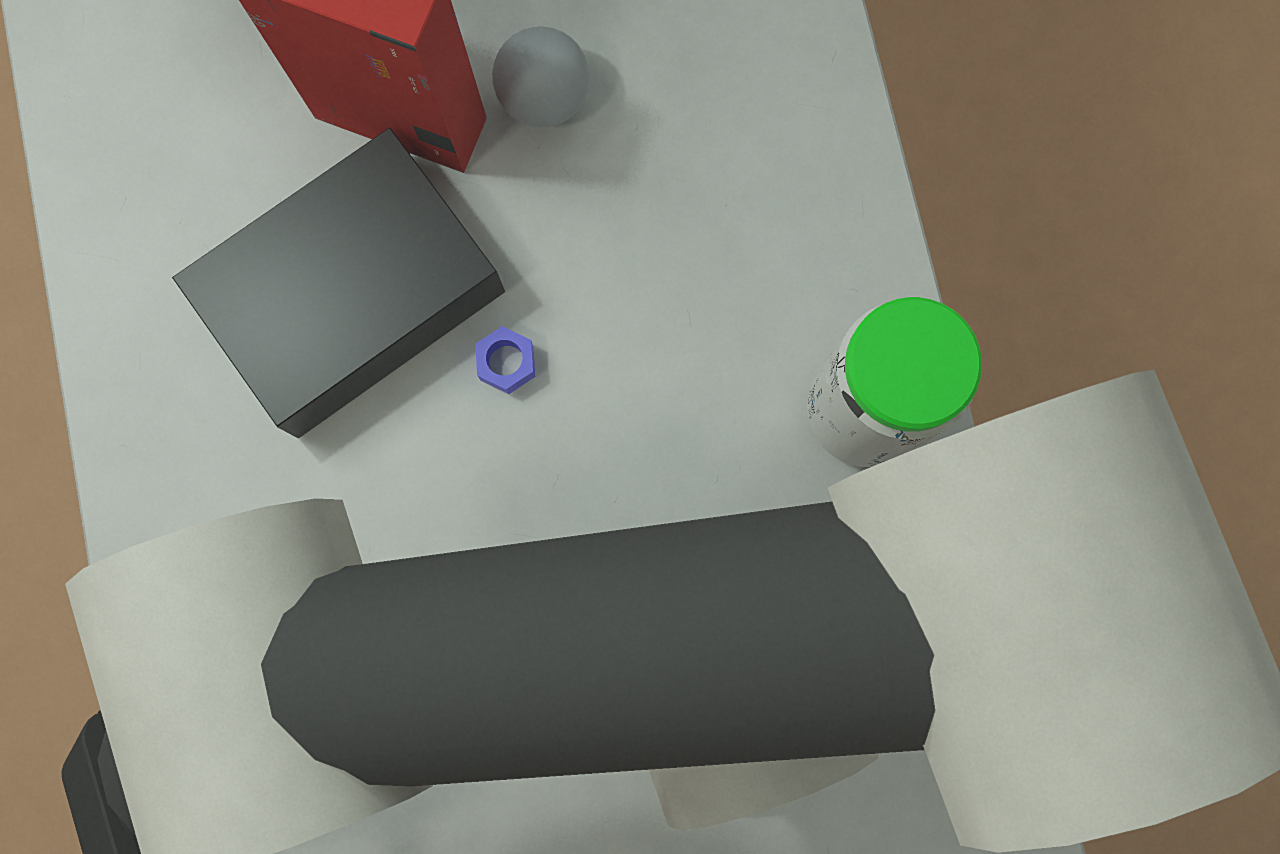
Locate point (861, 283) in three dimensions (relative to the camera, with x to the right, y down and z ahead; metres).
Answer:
(0.131, -0.085, 0.771)

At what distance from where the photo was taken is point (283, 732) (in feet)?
1.391

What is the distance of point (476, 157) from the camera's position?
2.569ft

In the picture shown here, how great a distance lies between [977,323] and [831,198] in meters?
0.830

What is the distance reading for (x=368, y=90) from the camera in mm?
696

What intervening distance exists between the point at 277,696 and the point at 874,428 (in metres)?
0.326

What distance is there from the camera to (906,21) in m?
1.613

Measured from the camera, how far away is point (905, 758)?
731 millimetres

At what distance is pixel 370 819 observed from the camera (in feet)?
2.382

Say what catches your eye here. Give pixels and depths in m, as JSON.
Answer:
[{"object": "jar", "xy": [894, 381], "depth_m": 0.619}, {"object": "nut", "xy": [498, 342], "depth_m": 0.753}]

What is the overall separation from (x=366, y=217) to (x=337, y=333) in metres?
0.068

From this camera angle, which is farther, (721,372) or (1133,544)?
(721,372)

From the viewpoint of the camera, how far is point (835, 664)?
365 mm

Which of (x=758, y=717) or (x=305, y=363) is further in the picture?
(x=305, y=363)

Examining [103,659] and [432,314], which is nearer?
[103,659]

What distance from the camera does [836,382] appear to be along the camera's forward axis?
64.5 centimetres

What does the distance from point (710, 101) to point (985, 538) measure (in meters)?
0.502

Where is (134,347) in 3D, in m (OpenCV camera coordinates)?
(-0.297, -0.047, 0.766)
